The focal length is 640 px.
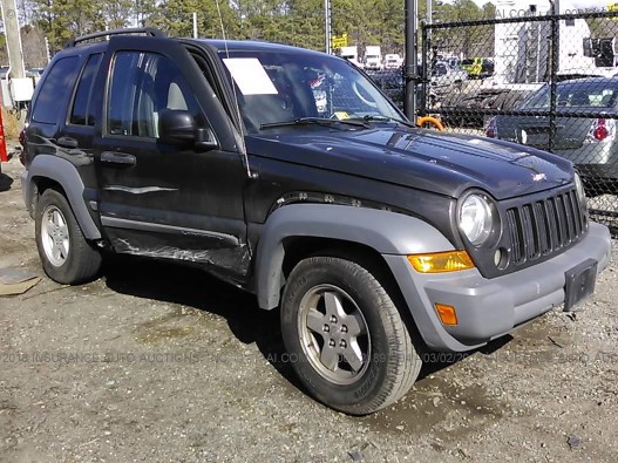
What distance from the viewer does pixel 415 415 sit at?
3.29 m

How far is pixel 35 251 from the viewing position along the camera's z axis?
6.49m

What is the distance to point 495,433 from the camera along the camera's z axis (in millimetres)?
3120

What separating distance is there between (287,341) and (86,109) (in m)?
2.47

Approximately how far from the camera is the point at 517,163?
3470 mm

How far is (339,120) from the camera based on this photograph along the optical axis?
158 inches

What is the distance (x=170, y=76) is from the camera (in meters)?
4.01

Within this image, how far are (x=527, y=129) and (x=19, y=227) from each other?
6.18 meters

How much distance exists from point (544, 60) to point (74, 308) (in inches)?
404

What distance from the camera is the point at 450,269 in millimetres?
2882

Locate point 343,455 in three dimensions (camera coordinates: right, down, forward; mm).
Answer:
(159, 1040, 2976)

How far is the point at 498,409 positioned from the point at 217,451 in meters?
1.46

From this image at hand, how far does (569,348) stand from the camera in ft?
13.2

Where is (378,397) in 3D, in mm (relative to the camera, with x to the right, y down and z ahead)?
(337, 810, 3107)

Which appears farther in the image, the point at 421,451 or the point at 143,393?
the point at 143,393

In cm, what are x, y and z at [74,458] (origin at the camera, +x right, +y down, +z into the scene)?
(-108, 105, 300)

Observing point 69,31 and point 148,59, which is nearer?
point 148,59

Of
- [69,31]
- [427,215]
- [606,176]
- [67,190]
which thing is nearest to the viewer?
[427,215]

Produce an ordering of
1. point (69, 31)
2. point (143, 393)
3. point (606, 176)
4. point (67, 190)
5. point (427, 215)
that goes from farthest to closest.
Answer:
point (69, 31) > point (606, 176) > point (67, 190) > point (143, 393) > point (427, 215)

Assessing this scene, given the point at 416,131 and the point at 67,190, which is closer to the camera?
the point at 416,131

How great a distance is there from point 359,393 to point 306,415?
34 centimetres

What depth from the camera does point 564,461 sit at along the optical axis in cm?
289

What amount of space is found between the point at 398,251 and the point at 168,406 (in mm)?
1548
